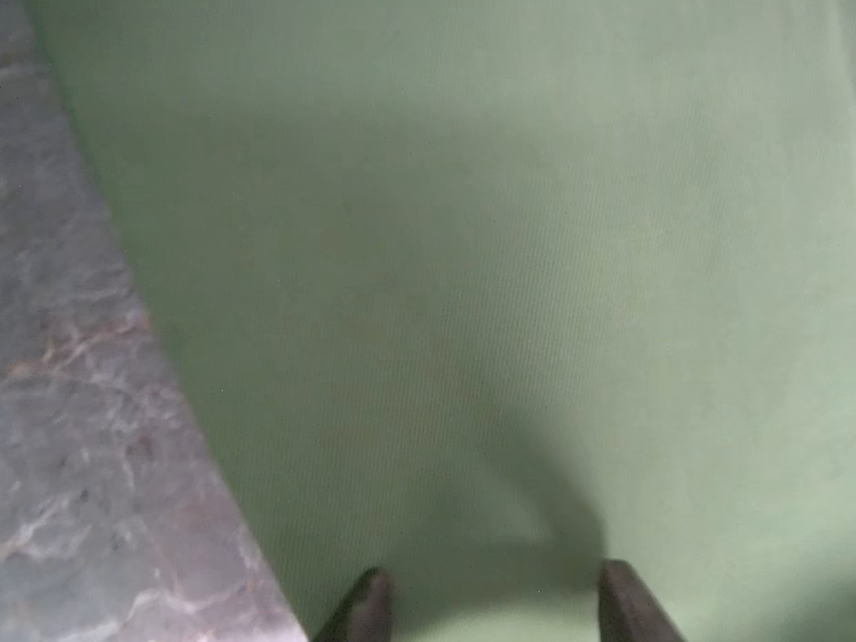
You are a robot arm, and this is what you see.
Q: what's the side-to-side gap from the fingers to the cloth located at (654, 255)
A. left by 3 cm
B. right by 3 cm
A: B
Q: How much higher or lower than the tool line is the cloth, as seen by the wrist camera?
A. down by 6 cm
B. up by 6 cm
A: B
